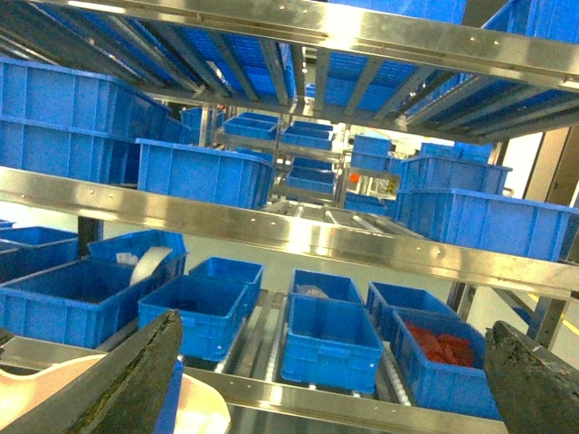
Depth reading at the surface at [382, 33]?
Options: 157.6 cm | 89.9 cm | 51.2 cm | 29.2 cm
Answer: 89.9 cm
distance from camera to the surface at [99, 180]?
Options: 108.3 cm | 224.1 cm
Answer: 108.3 cm
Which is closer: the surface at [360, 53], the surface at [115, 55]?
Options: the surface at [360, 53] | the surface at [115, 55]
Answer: the surface at [360, 53]
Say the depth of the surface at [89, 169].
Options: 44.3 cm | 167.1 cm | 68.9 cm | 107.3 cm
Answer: 107.3 cm
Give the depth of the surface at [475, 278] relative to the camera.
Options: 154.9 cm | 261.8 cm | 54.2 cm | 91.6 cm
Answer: 91.6 cm
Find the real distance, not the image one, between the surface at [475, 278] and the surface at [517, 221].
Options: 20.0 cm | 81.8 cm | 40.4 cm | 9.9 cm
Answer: 20.0 cm
